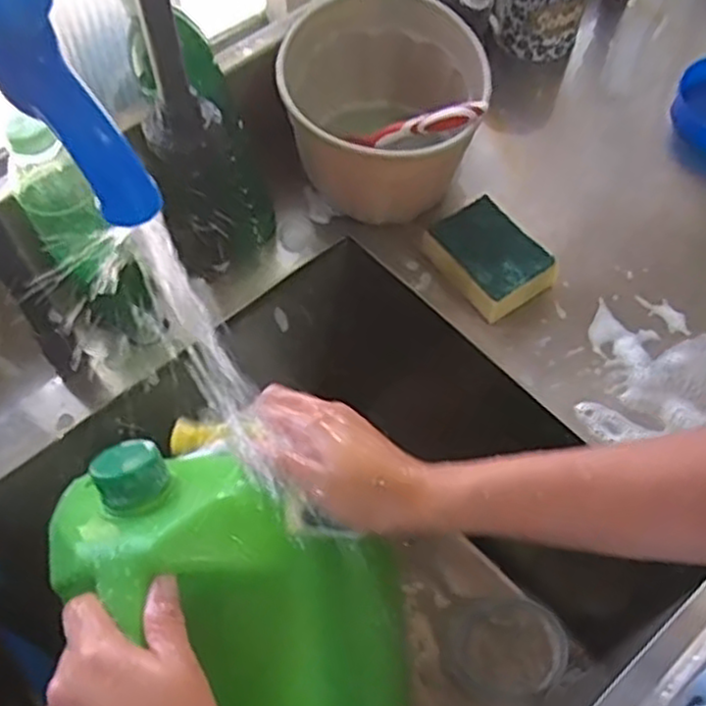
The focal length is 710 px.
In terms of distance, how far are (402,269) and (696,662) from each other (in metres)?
0.399

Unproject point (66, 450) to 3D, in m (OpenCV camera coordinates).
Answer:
(-0.225, 0.083, 0.575)

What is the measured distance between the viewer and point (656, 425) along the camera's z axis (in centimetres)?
56.9

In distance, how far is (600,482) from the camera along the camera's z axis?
381 millimetres

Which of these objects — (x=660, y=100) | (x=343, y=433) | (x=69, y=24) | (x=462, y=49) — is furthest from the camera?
(x=660, y=100)

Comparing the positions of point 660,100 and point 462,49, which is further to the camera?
point 660,100

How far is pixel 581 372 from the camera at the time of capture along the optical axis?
0.593 meters

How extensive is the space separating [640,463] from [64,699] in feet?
1.032

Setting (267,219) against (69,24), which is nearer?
(69,24)

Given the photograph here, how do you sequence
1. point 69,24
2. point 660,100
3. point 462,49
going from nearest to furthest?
point 69,24 < point 462,49 < point 660,100

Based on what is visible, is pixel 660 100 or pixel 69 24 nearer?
pixel 69 24

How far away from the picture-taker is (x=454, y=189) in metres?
0.707

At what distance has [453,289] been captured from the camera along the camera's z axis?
2.122 feet

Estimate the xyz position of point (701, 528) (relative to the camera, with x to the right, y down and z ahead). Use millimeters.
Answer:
(191, 96, 366)

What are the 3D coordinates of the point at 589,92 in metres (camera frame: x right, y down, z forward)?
(0.279, -0.288, 0.900)

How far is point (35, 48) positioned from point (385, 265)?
453 mm

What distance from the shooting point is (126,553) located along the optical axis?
35.9cm

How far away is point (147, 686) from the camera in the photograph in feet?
1.008

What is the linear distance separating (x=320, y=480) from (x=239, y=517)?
0.158 feet

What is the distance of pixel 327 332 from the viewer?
0.713 meters

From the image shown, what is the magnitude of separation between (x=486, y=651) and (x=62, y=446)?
1.685 feet

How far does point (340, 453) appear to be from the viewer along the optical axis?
40.0cm
